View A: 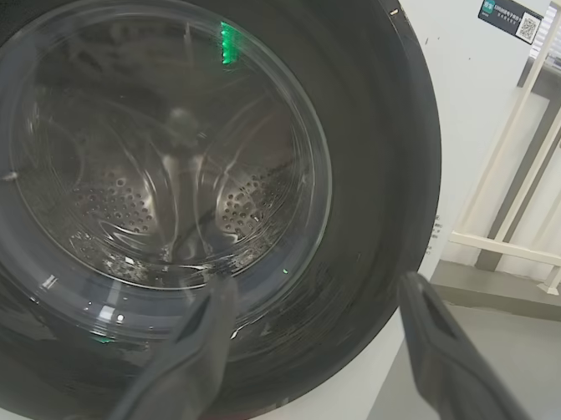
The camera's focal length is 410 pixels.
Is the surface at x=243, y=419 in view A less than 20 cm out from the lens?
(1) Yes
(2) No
2
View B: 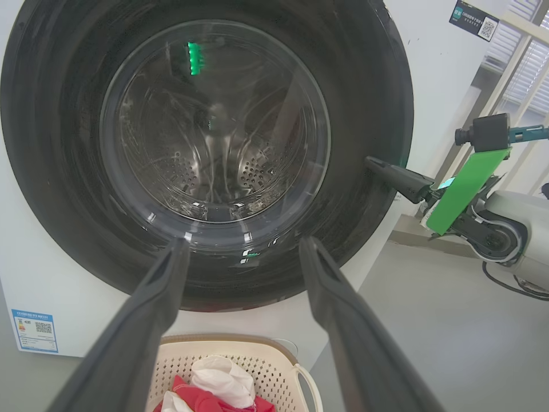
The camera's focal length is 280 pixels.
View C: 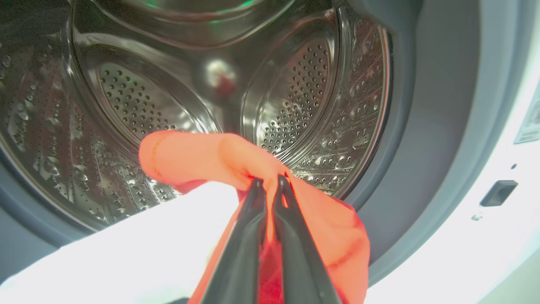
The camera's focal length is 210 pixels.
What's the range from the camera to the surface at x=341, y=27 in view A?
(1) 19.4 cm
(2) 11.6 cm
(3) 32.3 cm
3
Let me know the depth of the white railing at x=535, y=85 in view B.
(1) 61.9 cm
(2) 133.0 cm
2
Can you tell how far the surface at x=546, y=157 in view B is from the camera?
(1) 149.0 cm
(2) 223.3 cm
1
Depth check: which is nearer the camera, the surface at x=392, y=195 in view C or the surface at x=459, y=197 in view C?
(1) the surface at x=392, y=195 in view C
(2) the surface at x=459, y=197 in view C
2
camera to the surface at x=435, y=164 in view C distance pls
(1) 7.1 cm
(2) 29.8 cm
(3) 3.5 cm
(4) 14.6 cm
4
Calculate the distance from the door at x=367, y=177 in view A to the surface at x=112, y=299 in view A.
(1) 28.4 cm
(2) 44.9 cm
1
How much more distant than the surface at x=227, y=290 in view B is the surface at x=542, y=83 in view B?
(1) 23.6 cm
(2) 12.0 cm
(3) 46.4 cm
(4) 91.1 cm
4
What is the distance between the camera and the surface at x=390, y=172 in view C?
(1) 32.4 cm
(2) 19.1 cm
2
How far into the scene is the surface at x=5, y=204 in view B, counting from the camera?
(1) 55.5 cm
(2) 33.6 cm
2
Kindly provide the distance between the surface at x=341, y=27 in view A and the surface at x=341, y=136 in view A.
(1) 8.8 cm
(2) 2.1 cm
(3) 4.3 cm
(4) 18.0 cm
1
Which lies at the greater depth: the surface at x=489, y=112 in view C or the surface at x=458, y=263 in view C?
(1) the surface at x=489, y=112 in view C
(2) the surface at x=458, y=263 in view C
2
